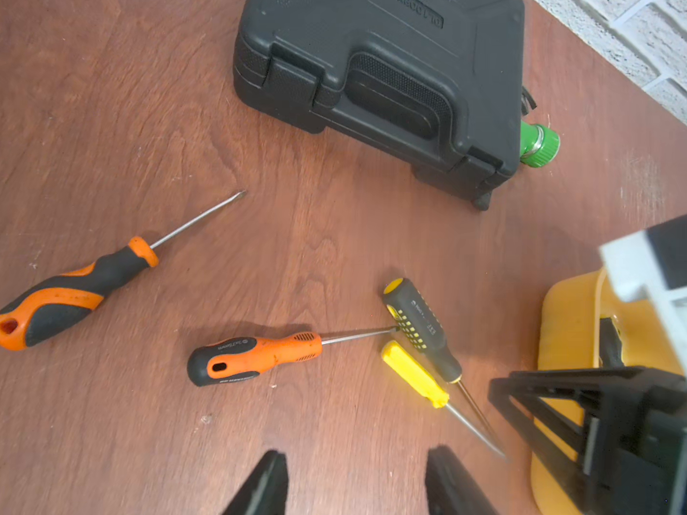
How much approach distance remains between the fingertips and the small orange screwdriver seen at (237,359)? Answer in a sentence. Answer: Counting only the direction the gripper points, the small orange screwdriver seen at (237,359) is ahead of the jaw tips by 93 millimeters.
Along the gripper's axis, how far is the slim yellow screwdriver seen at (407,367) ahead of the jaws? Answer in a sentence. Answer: In the gripper's forward direction, the gap from the tips to the slim yellow screwdriver seen at (407,367) measures 135 millimeters.
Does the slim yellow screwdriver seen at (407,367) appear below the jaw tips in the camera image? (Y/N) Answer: N.
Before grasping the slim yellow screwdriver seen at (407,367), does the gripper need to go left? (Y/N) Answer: N
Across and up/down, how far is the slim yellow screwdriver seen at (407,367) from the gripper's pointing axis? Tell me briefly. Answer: Shift 37 millimeters to the right and 88 millimeters down.
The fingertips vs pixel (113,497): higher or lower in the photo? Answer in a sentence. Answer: The fingertips are higher in the photo.
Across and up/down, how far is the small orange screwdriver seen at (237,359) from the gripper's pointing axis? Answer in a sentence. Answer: Move the gripper 75 millimeters to the left and 45 millimeters down.
